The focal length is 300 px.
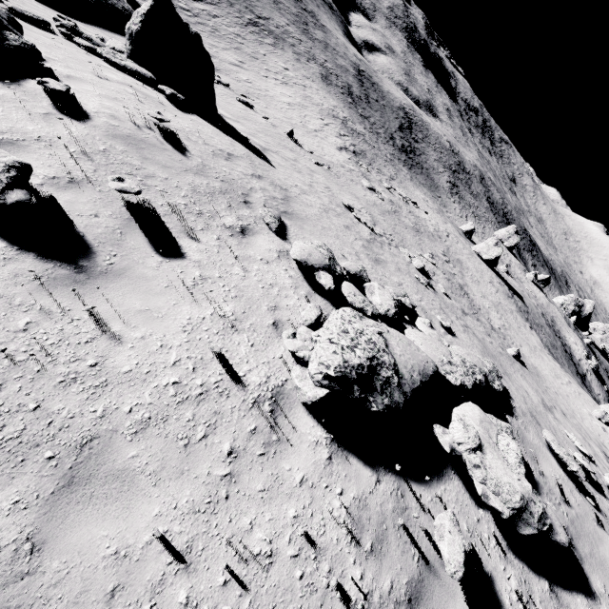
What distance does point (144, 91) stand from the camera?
963 centimetres

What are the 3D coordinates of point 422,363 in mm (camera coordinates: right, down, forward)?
(2147, 1061, 5520)

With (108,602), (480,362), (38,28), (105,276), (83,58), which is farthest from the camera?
(38,28)

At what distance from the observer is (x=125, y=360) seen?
3693 millimetres

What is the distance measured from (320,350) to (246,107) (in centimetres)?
2273

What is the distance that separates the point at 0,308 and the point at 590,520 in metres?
10.5

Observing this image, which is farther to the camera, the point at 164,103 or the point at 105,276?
the point at 164,103

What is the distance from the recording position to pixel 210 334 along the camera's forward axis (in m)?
4.49

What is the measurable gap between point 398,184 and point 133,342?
39980 millimetres

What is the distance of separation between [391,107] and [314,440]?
8321cm

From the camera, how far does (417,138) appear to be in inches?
2894

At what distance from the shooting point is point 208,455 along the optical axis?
11.7 ft

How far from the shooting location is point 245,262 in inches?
241

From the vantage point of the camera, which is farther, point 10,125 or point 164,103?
point 164,103

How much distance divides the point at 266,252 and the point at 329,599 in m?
5.61

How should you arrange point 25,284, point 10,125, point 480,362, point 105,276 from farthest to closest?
1. point 480,362
2. point 10,125
3. point 105,276
4. point 25,284

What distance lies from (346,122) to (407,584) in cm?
4579

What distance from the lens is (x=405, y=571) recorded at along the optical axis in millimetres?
3816

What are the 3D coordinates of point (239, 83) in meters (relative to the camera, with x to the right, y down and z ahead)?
(-5.61, -19.05, 26.22)

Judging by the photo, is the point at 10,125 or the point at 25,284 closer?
the point at 25,284

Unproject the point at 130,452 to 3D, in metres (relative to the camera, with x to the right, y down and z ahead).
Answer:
(-1.85, 1.58, 3.25)

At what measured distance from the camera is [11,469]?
280 cm

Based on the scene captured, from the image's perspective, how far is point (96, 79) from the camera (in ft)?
27.1
